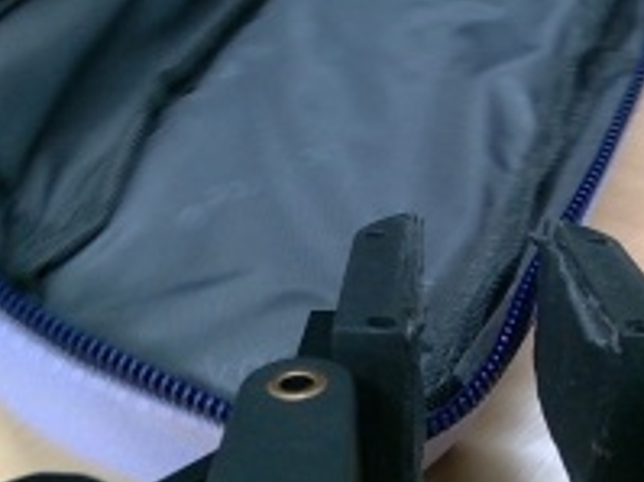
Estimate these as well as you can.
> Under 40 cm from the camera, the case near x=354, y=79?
yes
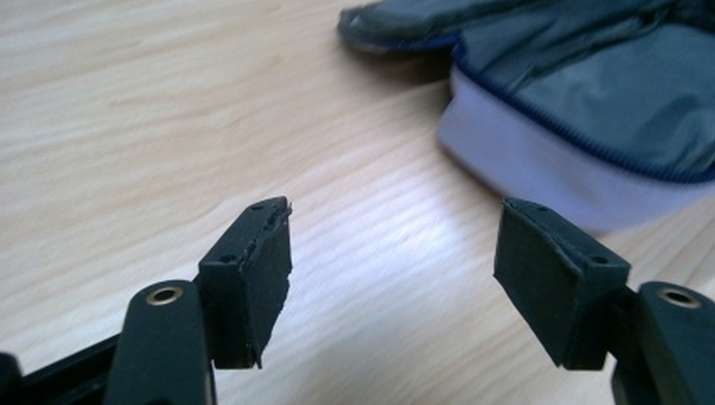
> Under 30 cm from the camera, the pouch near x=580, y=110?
yes
